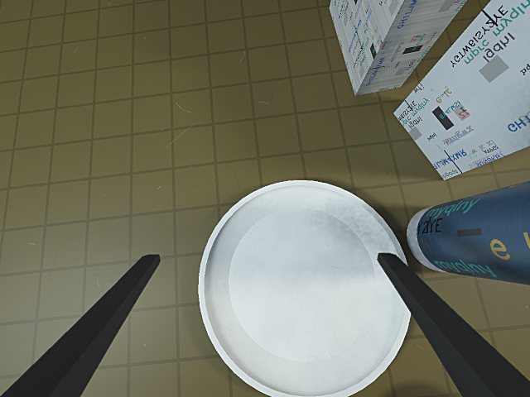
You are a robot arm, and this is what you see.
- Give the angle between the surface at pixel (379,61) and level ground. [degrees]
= 90
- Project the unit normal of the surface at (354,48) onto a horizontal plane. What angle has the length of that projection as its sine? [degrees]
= 90
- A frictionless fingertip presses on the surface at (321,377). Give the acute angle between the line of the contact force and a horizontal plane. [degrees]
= 64
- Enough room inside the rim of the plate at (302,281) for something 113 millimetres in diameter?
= yes
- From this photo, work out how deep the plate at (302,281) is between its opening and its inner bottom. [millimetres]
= 10
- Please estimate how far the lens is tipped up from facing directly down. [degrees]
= 12
